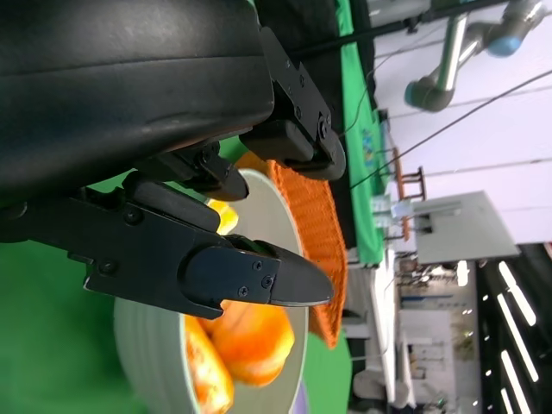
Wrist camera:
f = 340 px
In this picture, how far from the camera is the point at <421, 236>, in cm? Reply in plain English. Measured from the camera, the point at <421, 236> is 152.3 centimetres away.
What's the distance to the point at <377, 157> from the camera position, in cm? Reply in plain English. From where the picture was taken, the point at <377, 157> is about 128.1 centimetres away.
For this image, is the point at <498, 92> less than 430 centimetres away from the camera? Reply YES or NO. YES
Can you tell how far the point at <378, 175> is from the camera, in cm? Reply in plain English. The z-distance from the camera to the point at <378, 175> is 122.8 centimetres.
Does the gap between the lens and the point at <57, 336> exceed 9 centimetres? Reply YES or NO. YES
